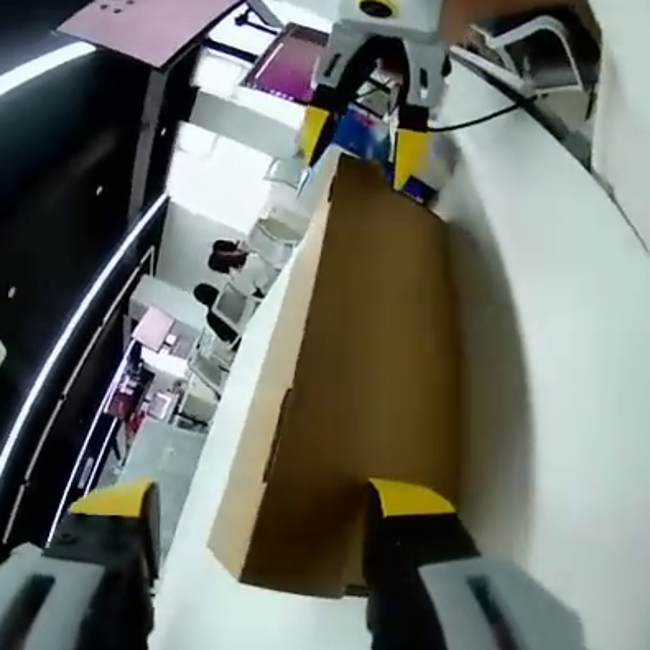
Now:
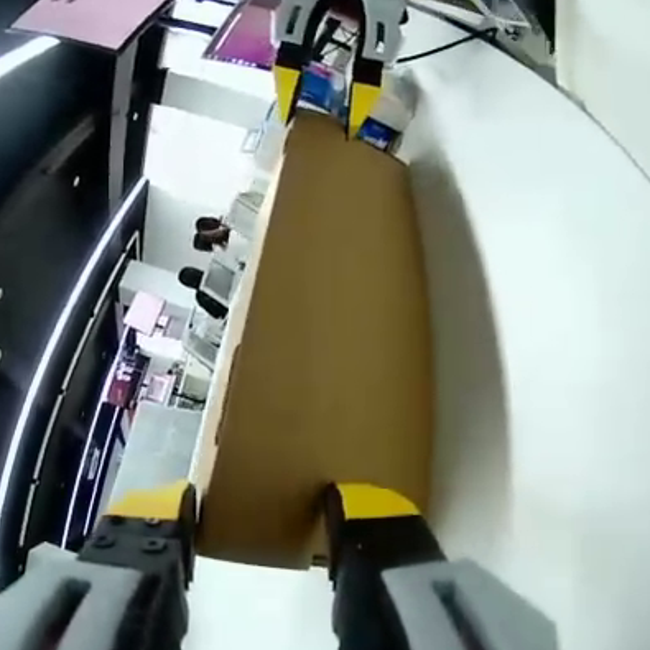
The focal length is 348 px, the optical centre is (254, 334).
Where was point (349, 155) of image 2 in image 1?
[392, 207]
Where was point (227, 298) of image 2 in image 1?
[238, 323]
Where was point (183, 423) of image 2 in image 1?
[181, 443]
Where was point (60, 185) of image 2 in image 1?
[81, 192]
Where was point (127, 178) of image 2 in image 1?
[149, 192]
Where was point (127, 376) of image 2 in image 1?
[130, 389]
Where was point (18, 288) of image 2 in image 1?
[30, 289]
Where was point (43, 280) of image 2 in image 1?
[56, 285]
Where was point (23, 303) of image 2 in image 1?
[34, 305]
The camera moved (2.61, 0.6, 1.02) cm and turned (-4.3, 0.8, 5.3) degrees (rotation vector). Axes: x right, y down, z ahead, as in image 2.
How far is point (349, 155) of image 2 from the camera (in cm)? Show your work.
Same point in image 1: (392, 207)
Lens distortion: too large to triangulate
Depth ≈ 21.7 cm
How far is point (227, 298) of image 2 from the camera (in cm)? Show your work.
Same point in image 1: (238, 323)
Lens distortion: small
Corrected for the turn = (238, 323) rotated by (4.3, -0.8, -5.3) degrees = (231, 299)
Disparity in x = 231 − 227 = 4 px, too small to triangulate
Depth ≈ 313.7 cm
